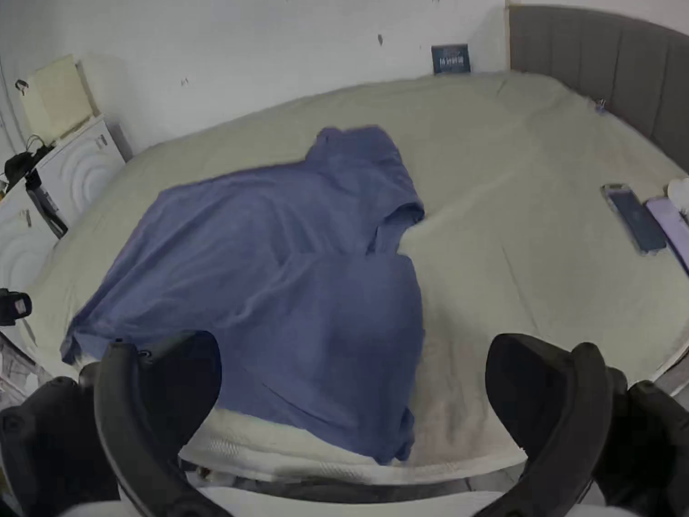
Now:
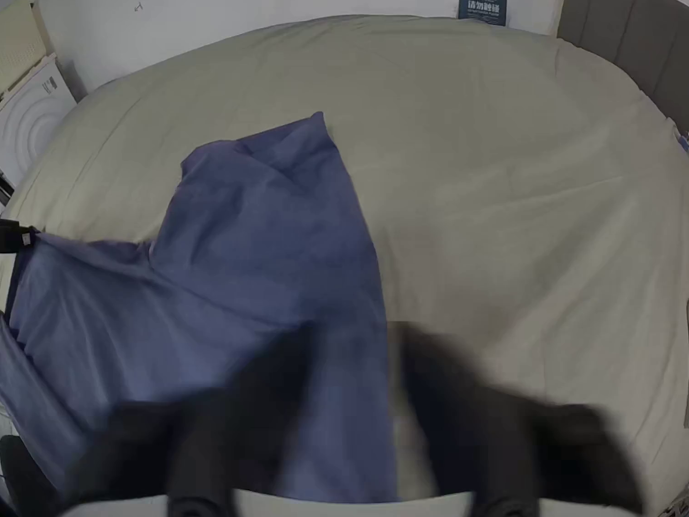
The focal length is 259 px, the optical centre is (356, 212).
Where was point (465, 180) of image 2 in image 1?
[435, 154]
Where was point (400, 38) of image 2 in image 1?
[394, 97]
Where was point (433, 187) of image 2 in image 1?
[420, 158]
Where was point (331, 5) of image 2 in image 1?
[341, 79]
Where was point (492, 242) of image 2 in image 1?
[450, 171]
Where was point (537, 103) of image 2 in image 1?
[478, 116]
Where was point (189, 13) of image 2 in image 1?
[231, 89]
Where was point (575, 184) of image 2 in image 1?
[496, 145]
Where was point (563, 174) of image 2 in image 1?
[488, 143]
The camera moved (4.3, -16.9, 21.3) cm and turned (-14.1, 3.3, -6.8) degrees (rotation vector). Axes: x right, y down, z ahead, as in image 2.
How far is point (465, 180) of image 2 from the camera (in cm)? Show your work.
In image 1: (435, 154)
Lens distortion: too large to triangulate
Estimated depth ≈ 20.7 cm
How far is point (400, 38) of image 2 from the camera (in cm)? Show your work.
In image 1: (394, 97)
Lens distortion: too large to triangulate
Estimated depth ≈ 44.4 cm
